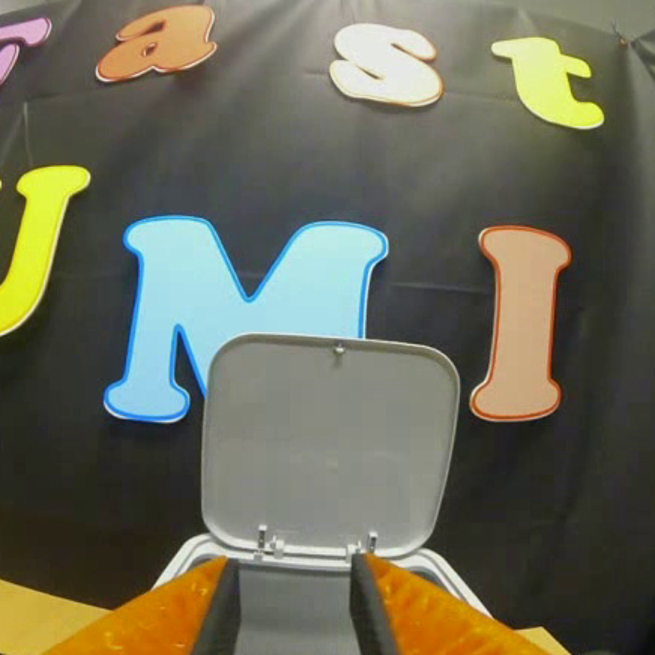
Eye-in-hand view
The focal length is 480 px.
Can I get the width of the lid?
Answer: Approx. 19.4 centimeters
What's the range from the camera to the lid?
Answer: Approx. 35.6 centimeters
